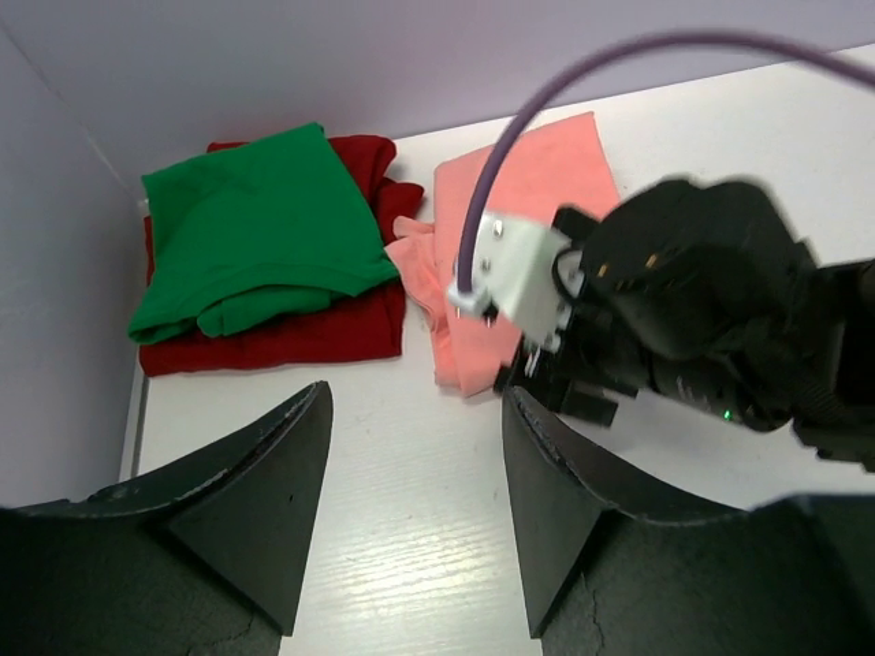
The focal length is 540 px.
<question>Planning a pinch grasp on the green shirt at pixel (265, 231): how wide is it?</question>
<answer>207mm</answer>
